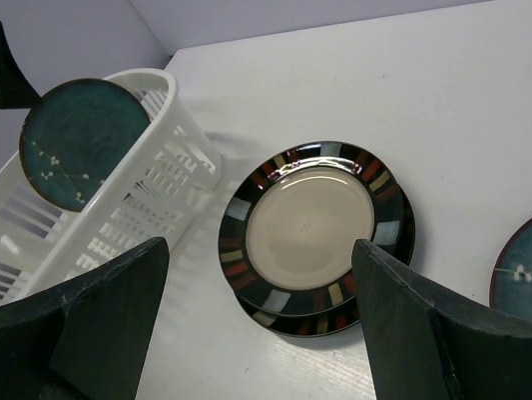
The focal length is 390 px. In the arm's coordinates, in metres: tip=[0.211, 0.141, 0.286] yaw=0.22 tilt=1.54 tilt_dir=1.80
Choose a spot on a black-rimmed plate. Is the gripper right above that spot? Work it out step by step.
Black-rimmed plate: at (322, 195)
Where the gripper would land: (414, 393)
Gap right in the image ~ -0.057 m
Gap up in the image ~ 0.222 m
Image right, in the arm's axes = (cos(yaw), sin(yaw)) = (cos(0.22), sin(0.22)) = (0.976, 0.218)
Image up, in the arm's axes = (-sin(yaw), cos(yaw)) = (-0.218, 0.976)
Move = gap right * image right + gap up * image up = -0.057 * (0.976, 0.218) + 0.222 * (-0.218, 0.976) = (-0.104, 0.204) m
New position = tip + move = (0.211, 0.141) + (-0.104, 0.204) = (0.107, 0.345) m
Length of the move = sqrt((-0.104)**2 + 0.204**2) = 0.229 m
Lined up (within 0.02 m)? 0.229 >= 0.02, so no
